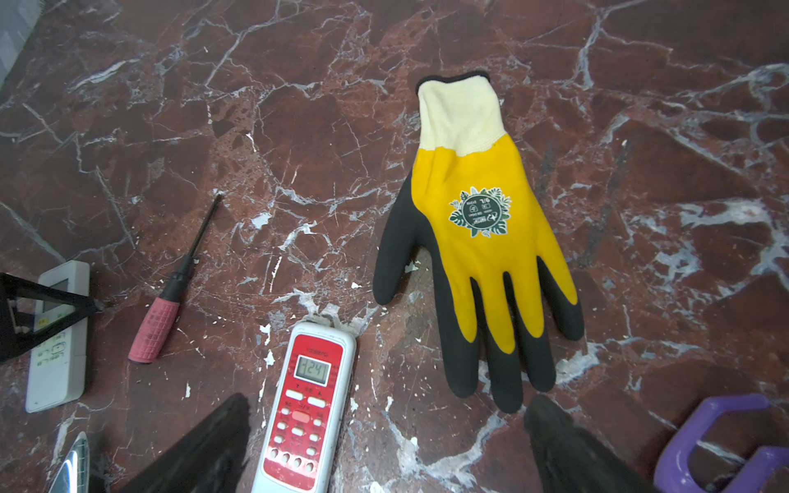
Q: Which direction would be a mistaken instruction for sliding from the red remote over to the yellow-and-black work glove in this image, right or left?
A: left
Q: Hauling the red remote over to the yellow-and-black work glove, which side of the red remote is the trailing side, left or right?
A: left
Q: Turn the image a quarter turn anticlockwise: which of the red remote or the yellow-and-black work glove is then nearer the left-hand edge?
A: the yellow-and-black work glove
